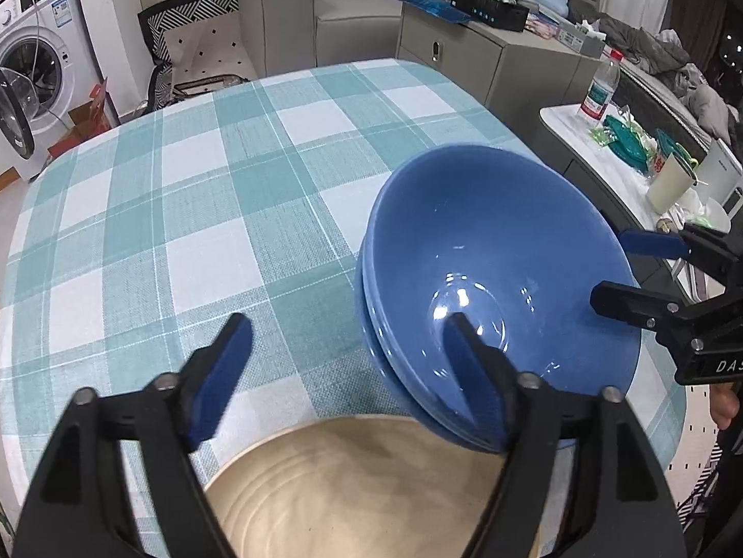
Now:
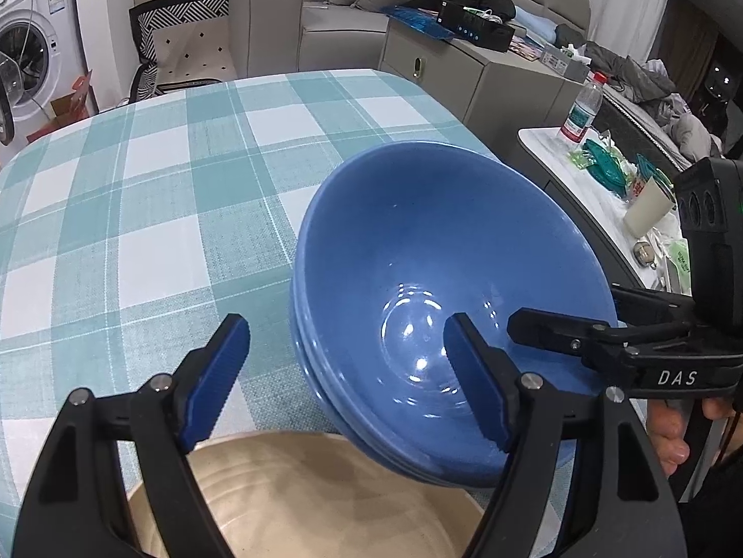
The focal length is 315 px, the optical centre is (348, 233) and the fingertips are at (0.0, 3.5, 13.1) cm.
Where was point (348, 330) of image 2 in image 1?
[405, 317]
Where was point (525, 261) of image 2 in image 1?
[557, 248]
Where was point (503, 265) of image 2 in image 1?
[537, 252]
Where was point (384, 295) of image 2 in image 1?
[432, 285]
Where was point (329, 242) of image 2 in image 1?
[385, 242]
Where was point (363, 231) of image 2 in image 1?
[411, 228]
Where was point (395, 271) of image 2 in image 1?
[440, 262]
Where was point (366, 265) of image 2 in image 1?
[419, 257]
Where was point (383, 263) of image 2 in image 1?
[429, 256]
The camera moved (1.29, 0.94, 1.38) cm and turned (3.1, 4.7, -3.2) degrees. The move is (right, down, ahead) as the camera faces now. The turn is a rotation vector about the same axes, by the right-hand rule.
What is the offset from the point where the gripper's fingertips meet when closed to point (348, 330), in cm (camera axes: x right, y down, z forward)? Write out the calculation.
Match in image 1: (405, 317)
Lens distortion: too large to triangulate
Depth by eye ≈ 14.5 cm
Right of the camera = (x - centre x) · depth / focal length = (348 - 348) · 14.5 / 315 = 0.0 cm
Down from the camera = (y - centre y) · depth / focal length = (330 - 233) · 14.5 / 315 = 4.5 cm
From the fingertips = (right, down, depth) - fingertips = (0.0, 4.5, 14.5) - (0.0, 3.5, 13.1) = (0.0, 1.0, 1.4) cm
Would the fingertips close on that exact spot? maybe
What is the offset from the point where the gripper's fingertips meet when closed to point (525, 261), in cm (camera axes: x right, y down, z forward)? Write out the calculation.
Match in image 1: (557, 248)
Lens distortion: too large to triangulate
Depth by eye ≈ 16.9 cm
Right of the camera ≈ 10.7 cm
Down from the camera ≈ 1.7 cm
From the fingertips = (right, down, depth) - fingertips = (10.7, 1.7, 16.9) - (0.0, 3.5, 13.1) = (10.7, -1.8, 3.8) cm
Would the fingertips close on that exact spot? no
